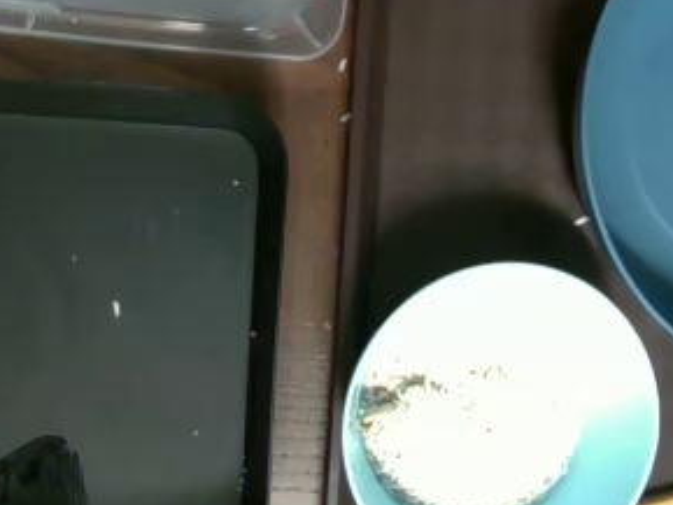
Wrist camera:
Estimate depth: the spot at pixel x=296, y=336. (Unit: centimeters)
31.2 centimeters
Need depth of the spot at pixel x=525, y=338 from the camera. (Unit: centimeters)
30.8 centimeters
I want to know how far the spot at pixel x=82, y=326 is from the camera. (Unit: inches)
12.0 inches
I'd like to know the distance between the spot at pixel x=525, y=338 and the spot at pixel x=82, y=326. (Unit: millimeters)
176 millimeters
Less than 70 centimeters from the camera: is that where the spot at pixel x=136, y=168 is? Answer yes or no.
yes
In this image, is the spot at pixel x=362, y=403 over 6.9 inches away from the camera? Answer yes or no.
yes
